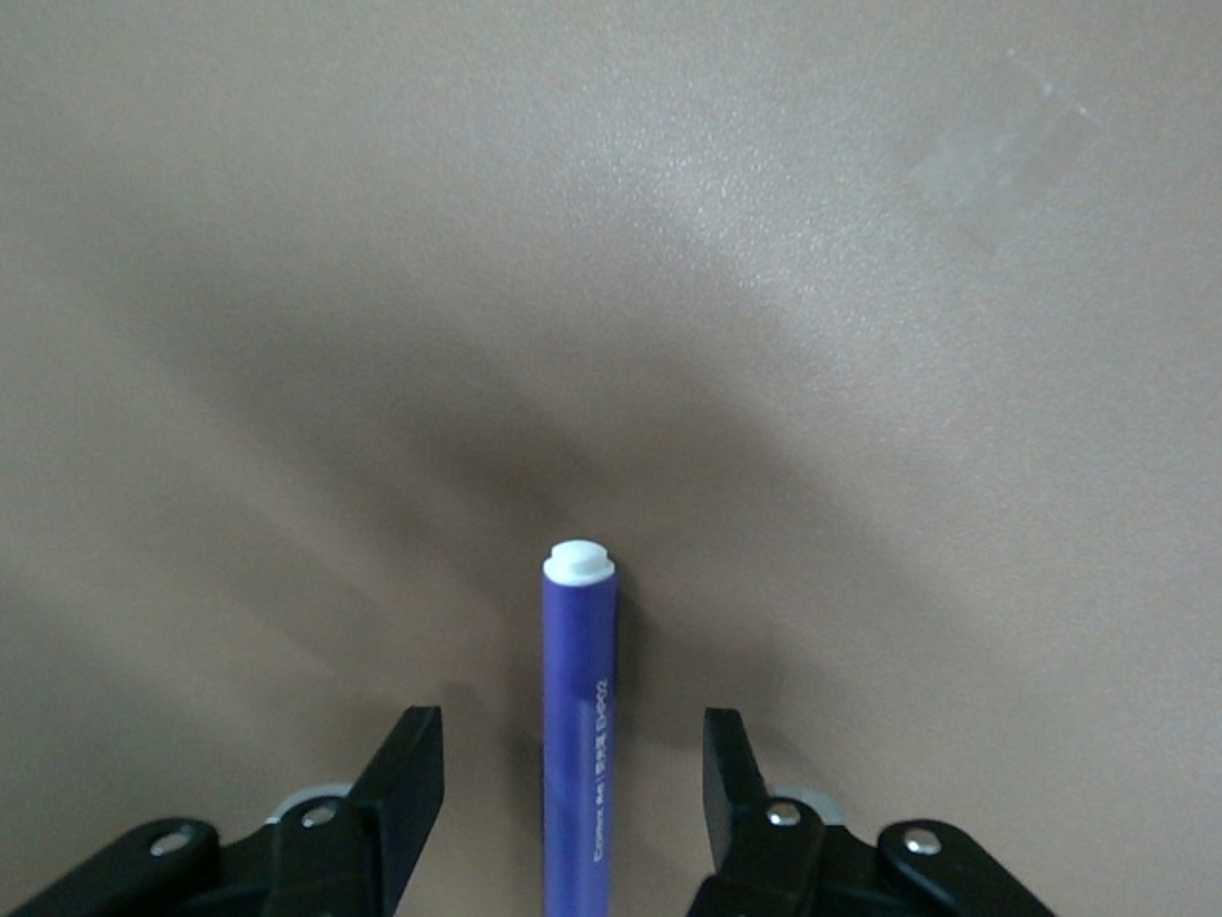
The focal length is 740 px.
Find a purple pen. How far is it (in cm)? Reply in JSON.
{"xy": [577, 734], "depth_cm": 15.7}
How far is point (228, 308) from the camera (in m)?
0.151
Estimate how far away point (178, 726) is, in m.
0.175
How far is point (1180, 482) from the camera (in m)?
0.148
